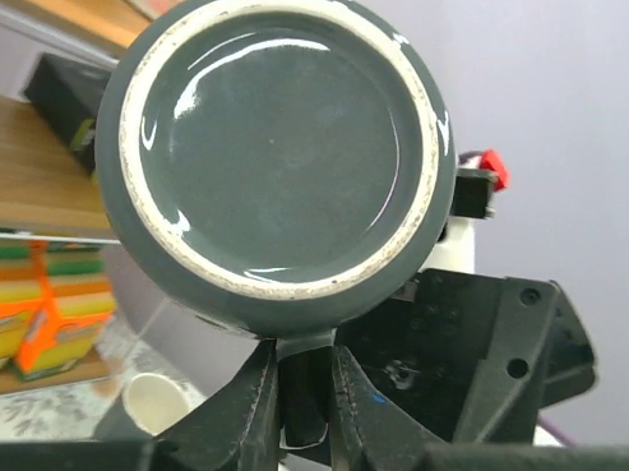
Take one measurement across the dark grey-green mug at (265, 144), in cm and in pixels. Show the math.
True size ≈ 7.8 cm
Edges: (169, 12), (380, 300)
Apparent size = √((380 - 169)² + (300 - 12)²) = 357 px
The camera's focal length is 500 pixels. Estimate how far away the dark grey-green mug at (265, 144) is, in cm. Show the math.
Distance from the camera = focal length × true size / apparent size = 500 × 7.8 / 357 = 10.9 cm
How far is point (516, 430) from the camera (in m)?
0.198
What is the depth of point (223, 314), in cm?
11.1
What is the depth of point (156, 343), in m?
0.793
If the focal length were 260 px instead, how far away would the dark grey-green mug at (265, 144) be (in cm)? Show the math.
Distance from the camera = focal length × true size / apparent size = 260 × 7.8 / 357 = 5.7 cm
